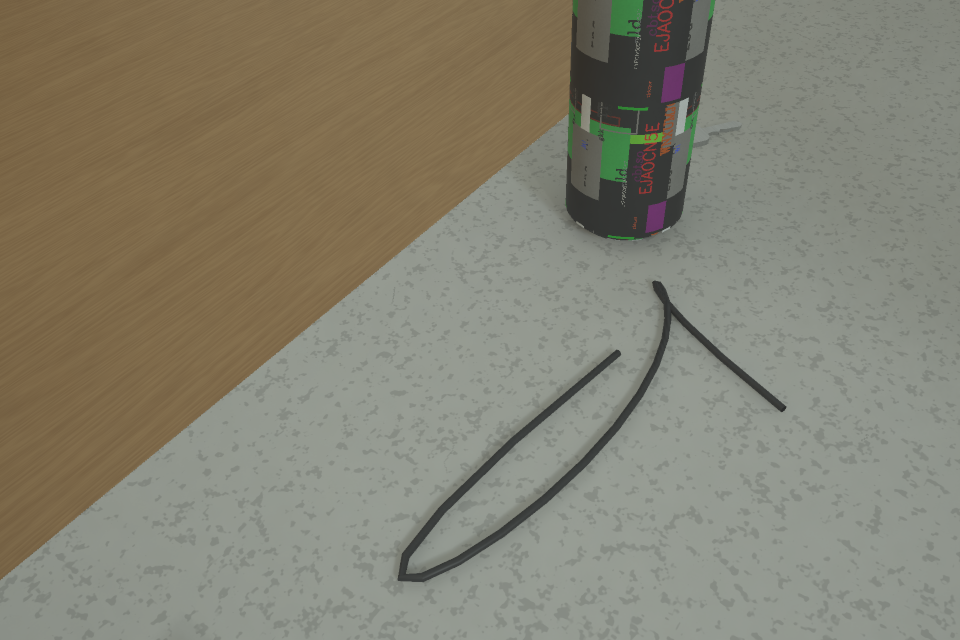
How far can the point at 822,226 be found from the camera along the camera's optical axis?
429mm

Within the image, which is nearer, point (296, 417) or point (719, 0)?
point (296, 417)

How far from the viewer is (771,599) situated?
280 mm

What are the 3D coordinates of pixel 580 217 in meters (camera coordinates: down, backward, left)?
(-0.053, -0.425, -0.052)

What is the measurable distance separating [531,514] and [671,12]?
21.0 centimetres

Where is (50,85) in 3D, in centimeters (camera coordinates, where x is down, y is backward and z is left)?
(-71.2, -250.0, 130.3)

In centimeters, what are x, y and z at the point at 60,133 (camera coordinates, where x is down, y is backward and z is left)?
(-51.7, -228.4, 116.3)

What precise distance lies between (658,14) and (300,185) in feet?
5.891

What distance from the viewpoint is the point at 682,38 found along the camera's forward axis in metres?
0.349

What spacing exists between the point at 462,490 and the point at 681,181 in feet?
0.638

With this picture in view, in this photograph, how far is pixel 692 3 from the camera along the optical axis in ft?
1.115

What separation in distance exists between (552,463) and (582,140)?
6.30 inches

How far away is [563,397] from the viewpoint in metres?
0.346

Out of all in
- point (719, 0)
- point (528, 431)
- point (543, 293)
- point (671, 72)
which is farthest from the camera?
point (719, 0)

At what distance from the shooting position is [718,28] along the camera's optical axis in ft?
1.985

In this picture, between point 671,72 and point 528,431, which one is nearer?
point 528,431

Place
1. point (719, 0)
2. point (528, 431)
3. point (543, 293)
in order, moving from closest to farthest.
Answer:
point (528, 431), point (543, 293), point (719, 0)

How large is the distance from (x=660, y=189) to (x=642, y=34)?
0.081 metres

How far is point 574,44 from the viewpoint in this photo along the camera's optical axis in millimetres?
373

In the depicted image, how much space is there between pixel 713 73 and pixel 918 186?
0.162 meters

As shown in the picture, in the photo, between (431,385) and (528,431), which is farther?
(431,385)

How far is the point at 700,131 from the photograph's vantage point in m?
0.495

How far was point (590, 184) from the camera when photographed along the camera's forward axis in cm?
40.6
